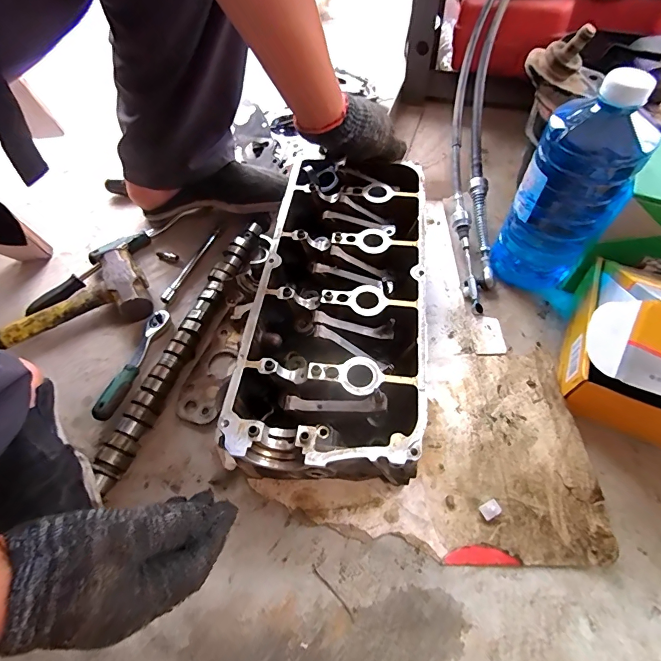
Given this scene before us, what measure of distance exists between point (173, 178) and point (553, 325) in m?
0.561

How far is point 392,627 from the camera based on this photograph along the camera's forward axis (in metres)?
0.348

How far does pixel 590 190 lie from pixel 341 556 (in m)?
0.445

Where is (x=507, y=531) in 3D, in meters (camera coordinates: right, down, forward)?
(0.171, 0.195, 0.384)

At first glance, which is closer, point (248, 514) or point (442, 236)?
point (248, 514)

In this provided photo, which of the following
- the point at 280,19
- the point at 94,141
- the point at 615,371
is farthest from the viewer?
the point at 94,141

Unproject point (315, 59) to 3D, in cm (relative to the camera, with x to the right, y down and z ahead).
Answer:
(-1.5, -26.8, 39.3)

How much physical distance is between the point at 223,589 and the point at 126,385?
250 mm

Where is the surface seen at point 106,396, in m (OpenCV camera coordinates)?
(-0.259, 0.076, 0.458)

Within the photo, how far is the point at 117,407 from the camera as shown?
17.98 inches

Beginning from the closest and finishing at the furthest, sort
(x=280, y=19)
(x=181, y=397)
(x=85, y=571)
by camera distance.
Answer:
1. (x=85, y=571)
2. (x=280, y=19)
3. (x=181, y=397)

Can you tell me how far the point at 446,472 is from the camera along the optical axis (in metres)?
0.417

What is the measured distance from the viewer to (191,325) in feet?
1.632

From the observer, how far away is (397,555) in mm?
377

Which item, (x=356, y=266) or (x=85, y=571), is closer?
(x=85, y=571)

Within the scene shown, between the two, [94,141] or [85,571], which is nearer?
[85,571]

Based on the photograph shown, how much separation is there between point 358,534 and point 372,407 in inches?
5.62

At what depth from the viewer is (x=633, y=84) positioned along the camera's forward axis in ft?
1.167

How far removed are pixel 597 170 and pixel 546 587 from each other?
15.65 inches

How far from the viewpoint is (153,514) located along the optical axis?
0.257m

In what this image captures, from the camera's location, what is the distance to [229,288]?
1.729ft

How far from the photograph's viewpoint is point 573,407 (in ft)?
1.411

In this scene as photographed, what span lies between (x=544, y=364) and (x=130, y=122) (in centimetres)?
59.7
